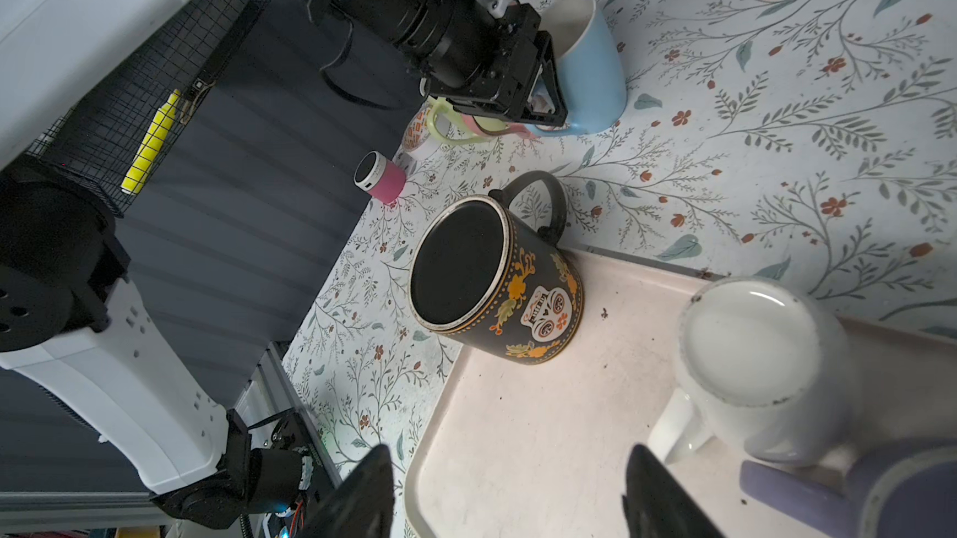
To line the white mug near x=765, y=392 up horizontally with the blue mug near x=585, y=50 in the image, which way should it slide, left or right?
left

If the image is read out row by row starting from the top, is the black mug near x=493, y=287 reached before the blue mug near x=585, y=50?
no

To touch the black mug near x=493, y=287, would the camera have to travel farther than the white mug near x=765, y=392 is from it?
yes

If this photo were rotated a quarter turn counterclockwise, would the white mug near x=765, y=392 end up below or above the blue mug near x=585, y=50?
above

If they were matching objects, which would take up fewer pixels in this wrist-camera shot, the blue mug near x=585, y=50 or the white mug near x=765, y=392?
the blue mug

